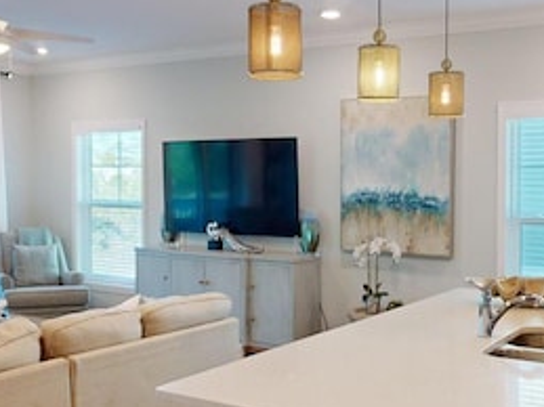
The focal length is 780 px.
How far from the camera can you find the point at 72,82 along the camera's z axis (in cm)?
763

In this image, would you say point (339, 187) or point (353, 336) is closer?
point (353, 336)

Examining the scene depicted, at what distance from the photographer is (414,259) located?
18.9ft

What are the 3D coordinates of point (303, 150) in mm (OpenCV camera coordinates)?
(247, -418, 6284)

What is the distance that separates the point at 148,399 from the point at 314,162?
10.3 feet

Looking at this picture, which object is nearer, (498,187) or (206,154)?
(498,187)

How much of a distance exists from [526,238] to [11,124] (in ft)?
16.5

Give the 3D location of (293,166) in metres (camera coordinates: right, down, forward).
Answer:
(0.16, -0.28, 6.25)

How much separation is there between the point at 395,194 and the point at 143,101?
8.61 ft

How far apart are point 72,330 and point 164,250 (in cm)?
345

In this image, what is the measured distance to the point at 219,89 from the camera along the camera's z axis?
6.73m

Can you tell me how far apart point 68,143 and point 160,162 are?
1.17m

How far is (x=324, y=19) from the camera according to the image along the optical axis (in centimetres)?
563

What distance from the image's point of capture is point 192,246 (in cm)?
684

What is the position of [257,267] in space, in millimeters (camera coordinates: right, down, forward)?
(-116, 501, 6068)

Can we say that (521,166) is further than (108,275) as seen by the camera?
No

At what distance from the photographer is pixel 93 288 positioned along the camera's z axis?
7.52 meters

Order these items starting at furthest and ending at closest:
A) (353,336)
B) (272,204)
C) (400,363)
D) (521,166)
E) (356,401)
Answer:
(272,204)
(521,166)
(353,336)
(400,363)
(356,401)

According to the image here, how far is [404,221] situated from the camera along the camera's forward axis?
577 cm

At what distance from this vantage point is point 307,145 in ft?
20.5

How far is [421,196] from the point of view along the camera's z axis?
568cm

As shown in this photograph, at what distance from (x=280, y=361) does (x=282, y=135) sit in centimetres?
410

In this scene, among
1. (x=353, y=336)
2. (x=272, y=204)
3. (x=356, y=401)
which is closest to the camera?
(x=356, y=401)
